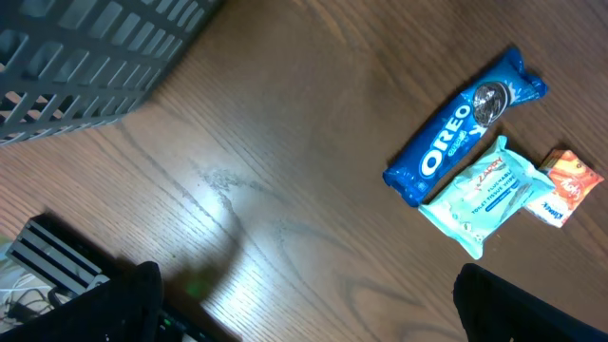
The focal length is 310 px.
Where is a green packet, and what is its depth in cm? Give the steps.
Location: (501, 183)
Endpoints: (447, 234), (527, 160)
Size in pixels = √((527 - 447)² + (234 - 160)²) = 109 px
Physical size ≈ 11.4 cm
Distance from the camera = focal length · physical size / size in pixels = 310 · 11.4 / 109 = 32.4 cm
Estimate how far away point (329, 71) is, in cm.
34.9
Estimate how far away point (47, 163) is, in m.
0.368
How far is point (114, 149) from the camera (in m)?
0.365
